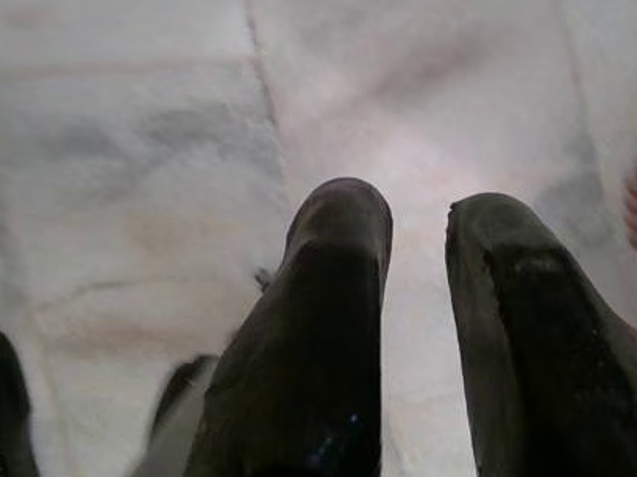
(1) Where along the depth axis is pixel (609, 340), counting from the camera?
(a) 6.1 centimeters
(b) 4.1 centimeters
Solution: a
(2) Please tell me whether pixel (636, 5) or pixel (514, 318) is farther from the camera.
(a) pixel (636, 5)
(b) pixel (514, 318)
Solution: a
(3) Is pixel (167, 303) at less than 40 centimeters from the camera?
(a) Yes
(b) No
Solution: b
(4) I want to know how far pixel (50, 66) is from the camera.
(a) 114.6 centimeters
(b) 64.5 centimeters
Solution: b
(5) what is distance of pixel (289, 53) to the camera
(a) 63.9 centimeters
(b) 100.7 centimeters
Solution: a
(6) How far from the camera would you say pixel (16, 141) is?
(a) 65.0 centimeters
(b) 41.1 centimeters
(c) 26.0 centimeters
Solution: a
